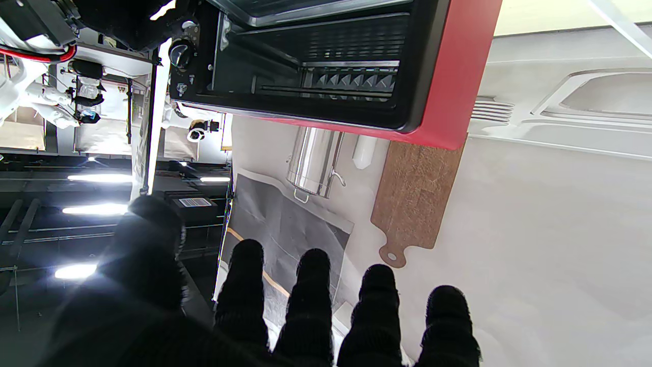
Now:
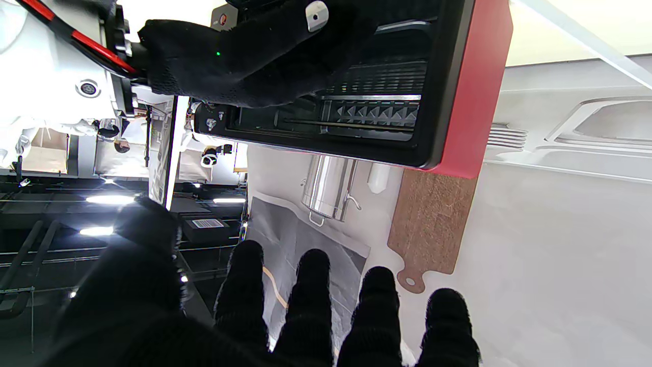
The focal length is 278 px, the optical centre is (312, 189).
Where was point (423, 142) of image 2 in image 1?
[401, 103]
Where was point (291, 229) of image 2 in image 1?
[276, 207]
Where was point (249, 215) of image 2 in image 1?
[234, 192]
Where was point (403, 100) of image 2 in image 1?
[388, 67]
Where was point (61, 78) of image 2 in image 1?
out of view
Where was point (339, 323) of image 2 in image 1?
hidden
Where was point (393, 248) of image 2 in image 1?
[376, 224]
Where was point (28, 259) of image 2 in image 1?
[8, 239]
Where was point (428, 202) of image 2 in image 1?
[412, 177]
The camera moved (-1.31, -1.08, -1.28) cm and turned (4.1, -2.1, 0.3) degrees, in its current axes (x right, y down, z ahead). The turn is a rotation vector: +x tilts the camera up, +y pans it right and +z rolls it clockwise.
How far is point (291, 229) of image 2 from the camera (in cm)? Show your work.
Same point in image 1: (276, 207)
Lens distortion: small
With the camera's turn undone = (276, 207) rotated by (-4.1, 2.1, -0.3) degrees = (286, 227)
Shift in x = 286 − 291 = -5 px, too small to triangulate
Estimated depth ≈ 87.7 cm
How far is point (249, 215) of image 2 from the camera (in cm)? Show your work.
Same point in image 1: (234, 192)
Lens distortion: small
With the camera's turn undone = (234, 192) rotated by (-4.1, 2.1, -0.3) degrees = (245, 212)
Shift in x = 245 − 249 = -4 px, too small to triangulate
Estimated depth ≈ 107.9 cm
